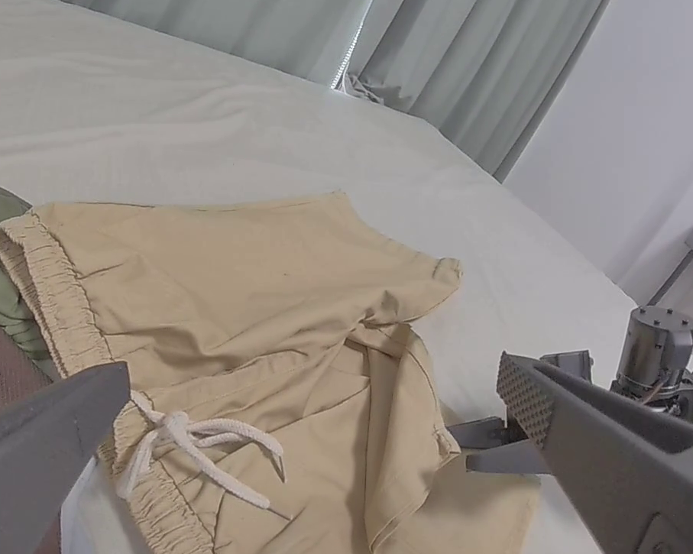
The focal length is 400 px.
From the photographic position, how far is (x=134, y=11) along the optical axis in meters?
0.82

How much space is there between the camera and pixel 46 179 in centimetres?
31.0

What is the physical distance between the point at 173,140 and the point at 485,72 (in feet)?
5.42

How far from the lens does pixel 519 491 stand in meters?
0.34

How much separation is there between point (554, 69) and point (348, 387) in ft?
7.08

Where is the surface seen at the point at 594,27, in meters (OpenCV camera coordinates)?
(1.437, -1.273, 1.713)

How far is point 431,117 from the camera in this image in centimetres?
174.3

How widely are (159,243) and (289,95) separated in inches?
31.81

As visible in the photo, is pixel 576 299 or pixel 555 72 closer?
pixel 576 299

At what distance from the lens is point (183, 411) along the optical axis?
0.23m

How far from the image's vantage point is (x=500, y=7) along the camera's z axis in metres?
1.40

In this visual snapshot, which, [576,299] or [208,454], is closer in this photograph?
[208,454]

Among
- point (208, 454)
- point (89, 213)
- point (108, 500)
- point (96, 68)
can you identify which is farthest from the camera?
point (96, 68)

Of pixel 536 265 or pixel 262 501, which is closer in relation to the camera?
pixel 262 501

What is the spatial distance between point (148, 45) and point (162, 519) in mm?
942

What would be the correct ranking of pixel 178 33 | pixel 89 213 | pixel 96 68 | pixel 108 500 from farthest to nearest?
pixel 178 33, pixel 96 68, pixel 89 213, pixel 108 500

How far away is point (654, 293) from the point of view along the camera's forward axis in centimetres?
206.6

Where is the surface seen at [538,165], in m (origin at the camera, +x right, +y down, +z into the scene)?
(1.130, -0.596, 2.136)

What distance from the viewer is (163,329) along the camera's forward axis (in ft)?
0.79

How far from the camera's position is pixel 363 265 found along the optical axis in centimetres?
49.4

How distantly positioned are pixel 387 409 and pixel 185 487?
17.3cm

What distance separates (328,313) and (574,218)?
2239mm

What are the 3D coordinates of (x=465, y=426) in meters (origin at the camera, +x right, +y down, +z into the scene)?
(0.106, 0.137, 0.356)
